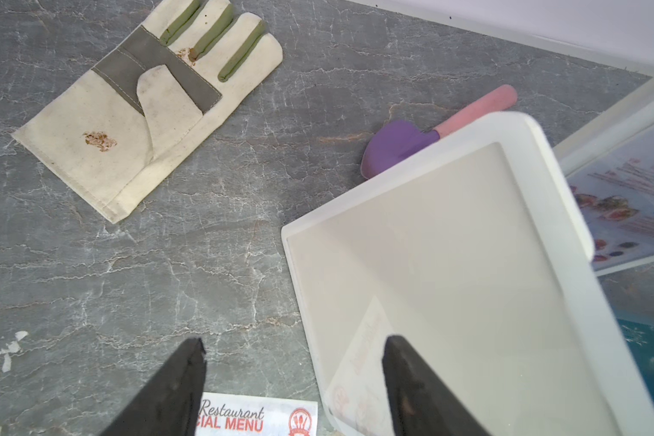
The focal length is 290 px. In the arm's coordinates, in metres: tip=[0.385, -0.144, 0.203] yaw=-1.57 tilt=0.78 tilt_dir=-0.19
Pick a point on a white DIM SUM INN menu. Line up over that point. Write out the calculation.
White DIM SUM INN menu: at (254, 424)
Where the gripper would land: (252, 310)
Offset right in the image ≈ 0.005 m
Offset up in the image ≈ -0.087 m
Image right, in the arm's axes = (cos(yaw), sin(yaw)) = (cos(-1.57), sin(-1.57)) = (0.001, -1.000)
Image up, in the arm's axes = (-sin(yaw), cos(yaw)) = (1.000, 0.001)
Move = offset right × image right + offset up × image up = 0.005 × (0.001, -1.000) + (-0.087) × (1.000, 0.001) = (-0.087, -0.005) m
New position = tip + move = (0.385, -0.144) + (-0.087, -0.005) = (0.298, -0.149) m
Distance to move = √((-0.087)² + (-0.005)²) = 0.087 m
Lined up to begin with (within 0.02 m)? 0.087 ≥ 0.02, so no
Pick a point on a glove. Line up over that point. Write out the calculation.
Glove: at (117, 131)
Where the gripper would land: (252, 310)
Offset right in the image ≈ -0.139 m
Offset up in the image ≈ 0.160 m
Image right, in the arm's axes = (cos(yaw), sin(yaw)) = (cos(-1.57), sin(-1.57)) = (0.001, -1.000)
Image up, in the arm's axes = (-sin(yaw), cos(yaw)) = (1.000, 0.001)
Move = offset right × image right + offset up × image up = -0.139 × (0.001, -1.000) + 0.160 × (1.000, 0.001) = (0.160, 0.139) m
New position = tip + move = (0.385, -0.144) + (0.160, 0.139) = (0.545, -0.005) m
Distance to move = √(0.160² + 0.139²) = 0.212 m
Lined up to begin with (within 0.02 m)? 0.212 ≥ 0.02, so no
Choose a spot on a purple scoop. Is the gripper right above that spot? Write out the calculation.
Purple scoop: at (400, 140)
Where the gripper would land: (252, 310)
Offset right in the image ≈ 0.163 m
Offset up in the image ≈ 0.169 m
Image right, in the arm's axes = (cos(yaw), sin(yaw)) = (cos(-1.57), sin(-1.57)) = (0.001, -1.000)
Image up, in the arm's axes = (-sin(yaw), cos(yaw)) = (1.000, 0.001)
Move = offset right × image right + offset up × image up = 0.163 × (0.001, -1.000) + 0.169 × (1.000, 0.001) = (0.169, -0.163) m
New position = tip + move = (0.385, -0.144) + (0.169, -0.163) = (0.554, -0.307) m
Distance to move = √(0.169² + (-0.163)²) = 0.235 m
Lined up (within 0.02 m)? 0.235 ≥ 0.02, so no
